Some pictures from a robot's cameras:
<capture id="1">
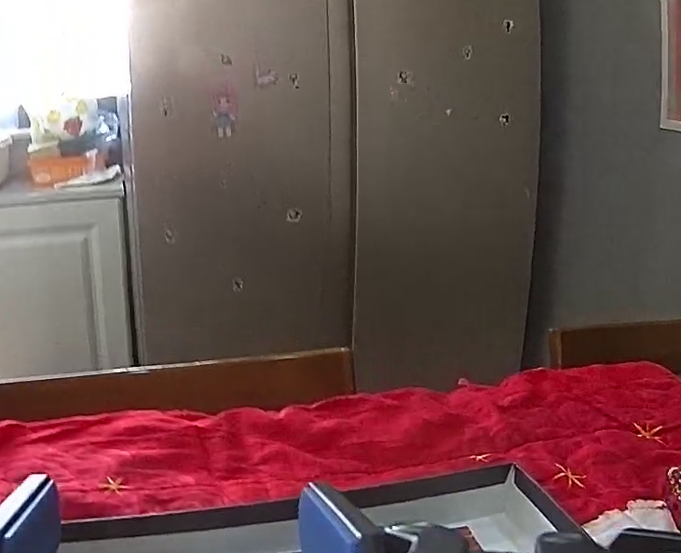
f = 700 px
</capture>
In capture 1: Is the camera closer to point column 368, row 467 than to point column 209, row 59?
yes
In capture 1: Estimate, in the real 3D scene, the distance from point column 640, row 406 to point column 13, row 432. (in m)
That's roughly 0.57 meters.
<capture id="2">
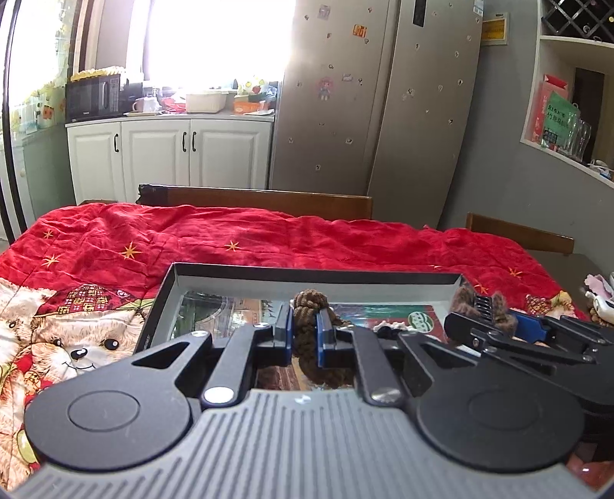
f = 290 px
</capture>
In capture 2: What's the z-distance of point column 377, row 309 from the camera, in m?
About 0.28 meters from the camera.
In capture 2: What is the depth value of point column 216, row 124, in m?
Somewhere near 1.41 meters.
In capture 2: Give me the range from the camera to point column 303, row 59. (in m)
Maybe 0.98 meters.
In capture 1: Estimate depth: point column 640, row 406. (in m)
0.62 meters, roughly.
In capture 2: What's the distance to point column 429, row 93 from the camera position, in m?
1.09 meters from the camera.
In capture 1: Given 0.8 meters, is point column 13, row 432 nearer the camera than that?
yes
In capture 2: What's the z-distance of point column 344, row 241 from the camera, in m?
About 0.41 meters from the camera.
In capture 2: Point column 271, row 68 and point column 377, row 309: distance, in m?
approx 1.86 meters
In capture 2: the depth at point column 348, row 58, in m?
Roughly 0.99 meters from the viewpoint.
